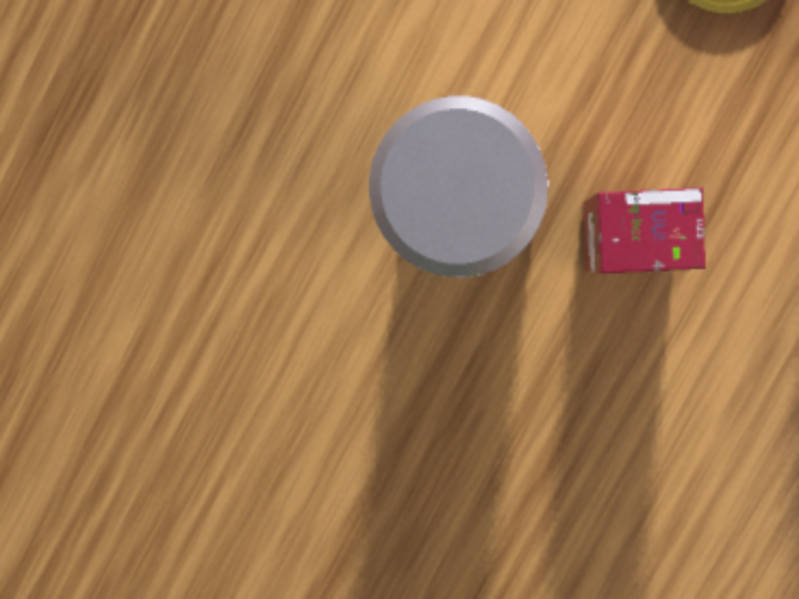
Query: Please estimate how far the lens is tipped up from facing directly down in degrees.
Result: 6°
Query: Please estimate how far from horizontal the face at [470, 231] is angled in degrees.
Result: 0°
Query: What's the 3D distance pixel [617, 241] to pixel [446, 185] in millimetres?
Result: 82 millimetres
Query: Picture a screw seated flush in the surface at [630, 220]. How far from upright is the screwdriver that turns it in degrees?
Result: 0°
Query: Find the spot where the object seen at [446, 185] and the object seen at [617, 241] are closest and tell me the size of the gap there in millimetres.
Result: 19 millimetres
